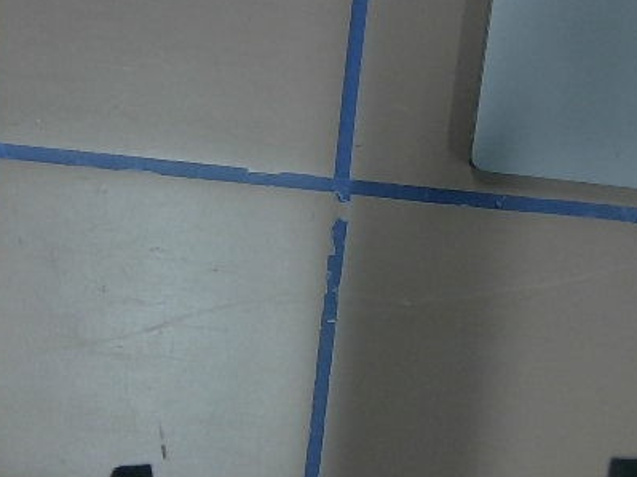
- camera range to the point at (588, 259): 0.496 meters
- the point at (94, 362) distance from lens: 0.508 meters
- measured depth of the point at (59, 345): 0.506 meters
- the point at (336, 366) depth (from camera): 0.507 meters
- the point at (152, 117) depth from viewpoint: 0.482 meters
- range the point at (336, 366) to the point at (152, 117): 0.207 meters
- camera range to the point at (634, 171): 0.478 meters
